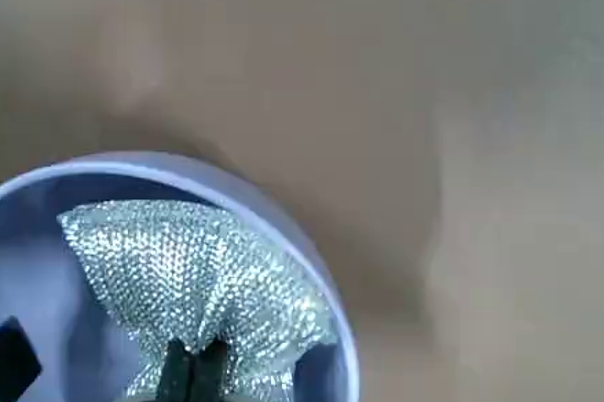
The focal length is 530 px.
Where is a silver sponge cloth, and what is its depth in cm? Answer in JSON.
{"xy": [176, 267], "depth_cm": 16.0}
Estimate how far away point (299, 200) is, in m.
0.20
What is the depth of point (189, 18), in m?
0.18
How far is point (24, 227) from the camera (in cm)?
17.9
